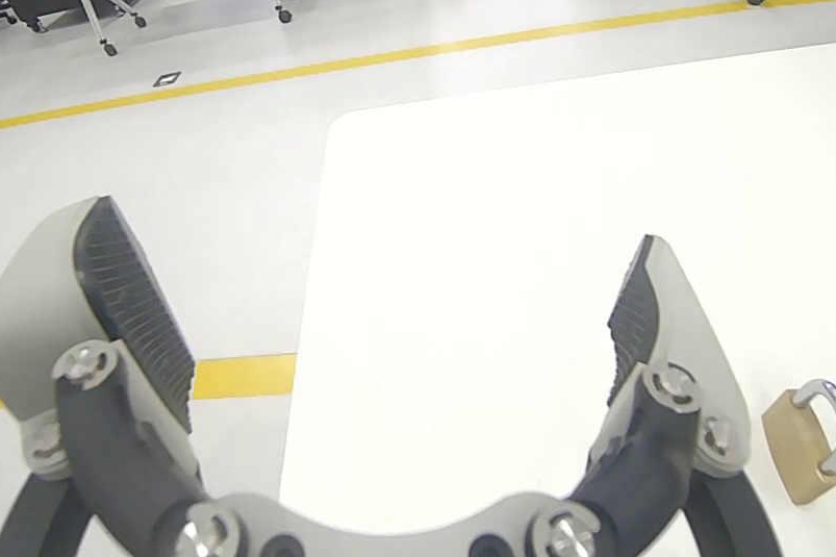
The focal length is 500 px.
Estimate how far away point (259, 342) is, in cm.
122.8
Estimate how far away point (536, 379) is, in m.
0.295
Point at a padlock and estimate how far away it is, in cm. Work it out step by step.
Location: (800, 450)
Opposite edges: (794, 390), (835, 484)
Size in pixels = sqrt((835 - 794)^2 + (484 - 390)^2) = 103 px
Actual size ≈ 4.3 cm
Distance from the camera = focal length * actual size / size in pixels = 500 * 4.3 / 103 = 20.9 cm
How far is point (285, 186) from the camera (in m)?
1.654
